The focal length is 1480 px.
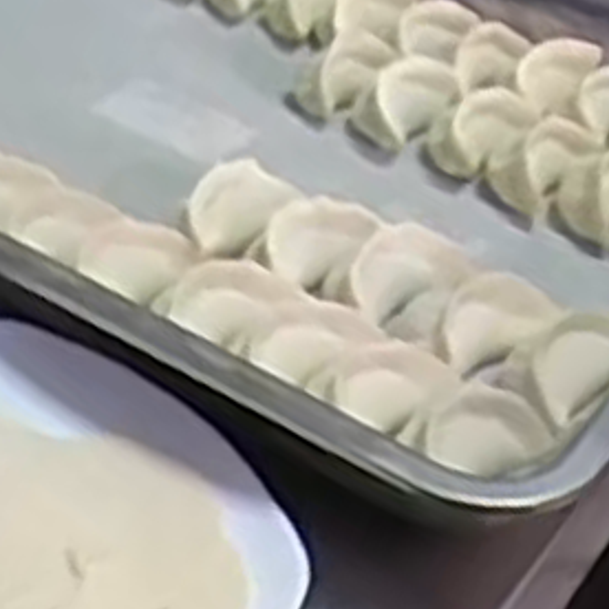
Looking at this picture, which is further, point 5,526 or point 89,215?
point 89,215

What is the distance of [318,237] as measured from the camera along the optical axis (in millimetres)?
555

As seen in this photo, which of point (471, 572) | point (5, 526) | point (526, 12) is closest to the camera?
point (5, 526)

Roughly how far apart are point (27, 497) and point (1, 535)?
0.059 feet

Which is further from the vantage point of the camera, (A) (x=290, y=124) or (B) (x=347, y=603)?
(A) (x=290, y=124)

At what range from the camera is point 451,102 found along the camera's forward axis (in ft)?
2.180

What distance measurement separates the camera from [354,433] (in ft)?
1.408

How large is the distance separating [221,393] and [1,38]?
0.322 m

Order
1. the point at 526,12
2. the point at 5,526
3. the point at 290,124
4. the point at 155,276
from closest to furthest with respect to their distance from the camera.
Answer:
the point at 5,526 → the point at 155,276 → the point at 290,124 → the point at 526,12

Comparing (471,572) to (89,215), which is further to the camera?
(89,215)

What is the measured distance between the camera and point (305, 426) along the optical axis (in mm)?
433

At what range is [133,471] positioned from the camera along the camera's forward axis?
453 millimetres

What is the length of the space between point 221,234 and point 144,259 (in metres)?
0.036

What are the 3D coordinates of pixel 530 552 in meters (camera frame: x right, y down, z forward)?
(0.069, 0.076, 0.457)

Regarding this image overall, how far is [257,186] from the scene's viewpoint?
0.570m

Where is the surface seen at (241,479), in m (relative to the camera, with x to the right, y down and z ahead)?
(-0.019, 0.054, 0.454)

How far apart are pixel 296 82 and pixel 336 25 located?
0.058 meters

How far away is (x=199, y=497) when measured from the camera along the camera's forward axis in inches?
17.60

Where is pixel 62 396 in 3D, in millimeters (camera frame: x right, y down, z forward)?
(-80, 30, 483)

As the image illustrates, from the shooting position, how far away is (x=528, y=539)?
45.5 centimetres

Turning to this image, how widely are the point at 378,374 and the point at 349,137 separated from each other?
184 mm

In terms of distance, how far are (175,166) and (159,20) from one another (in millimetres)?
142

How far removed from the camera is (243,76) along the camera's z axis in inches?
27.46
